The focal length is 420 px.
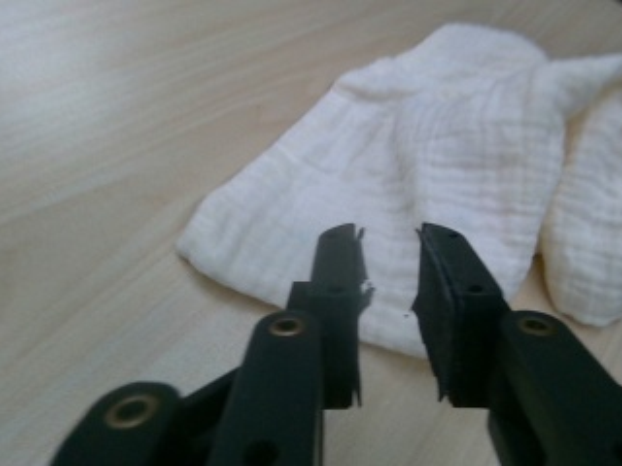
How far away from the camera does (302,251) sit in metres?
0.174

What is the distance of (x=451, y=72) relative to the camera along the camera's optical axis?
0.251 metres

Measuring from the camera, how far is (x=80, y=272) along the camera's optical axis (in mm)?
155

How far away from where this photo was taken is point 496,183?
17.5 cm

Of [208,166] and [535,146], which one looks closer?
[535,146]

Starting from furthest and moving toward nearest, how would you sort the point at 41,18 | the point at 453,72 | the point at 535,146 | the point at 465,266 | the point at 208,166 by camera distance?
the point at 453,72 → the point at 41,18 → the point at 208,166 → the point at 535,146 → the point at 465,266

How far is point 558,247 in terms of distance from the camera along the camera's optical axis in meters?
0.177

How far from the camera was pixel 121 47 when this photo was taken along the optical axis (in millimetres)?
224

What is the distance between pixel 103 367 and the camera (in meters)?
0.139

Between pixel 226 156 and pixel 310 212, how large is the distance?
0.047m

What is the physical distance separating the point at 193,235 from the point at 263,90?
0.100 m

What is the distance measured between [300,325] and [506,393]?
36 mm

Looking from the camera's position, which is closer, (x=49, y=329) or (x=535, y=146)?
(x=49, y=329)

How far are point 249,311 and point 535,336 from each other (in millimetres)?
111

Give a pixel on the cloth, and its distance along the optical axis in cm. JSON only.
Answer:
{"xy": [479, 146], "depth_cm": 17.7}

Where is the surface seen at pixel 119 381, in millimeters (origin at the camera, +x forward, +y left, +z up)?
(137, 60, -47)

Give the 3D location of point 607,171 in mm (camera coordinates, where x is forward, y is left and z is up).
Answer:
(174, -130, 27)

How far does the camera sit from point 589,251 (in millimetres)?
173
